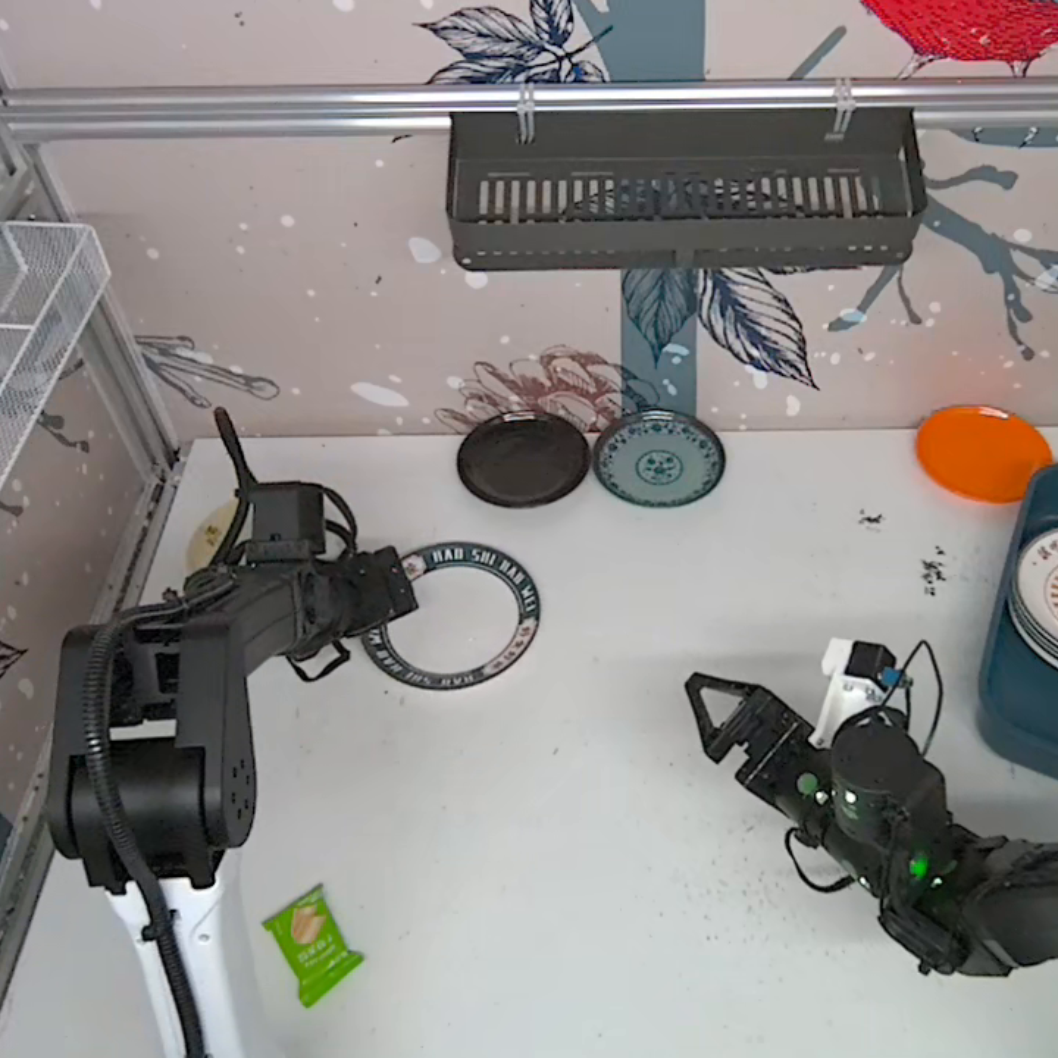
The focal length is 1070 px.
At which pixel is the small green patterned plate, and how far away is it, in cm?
(650, 456), 121.1 cm
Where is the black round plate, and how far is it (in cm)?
(520, 463), 130.8 cm
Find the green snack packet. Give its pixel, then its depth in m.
(306, 929), 0.861 m
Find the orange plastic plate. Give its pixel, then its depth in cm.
(991, 456), 120.5 cm
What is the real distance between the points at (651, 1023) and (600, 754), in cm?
23.6
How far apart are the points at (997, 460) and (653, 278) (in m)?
0.44
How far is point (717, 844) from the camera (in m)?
0.92
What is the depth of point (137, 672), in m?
0.61
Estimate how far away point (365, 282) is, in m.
1.11
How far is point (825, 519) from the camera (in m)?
1.16
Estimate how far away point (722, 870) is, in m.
0.91
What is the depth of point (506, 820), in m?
0.94
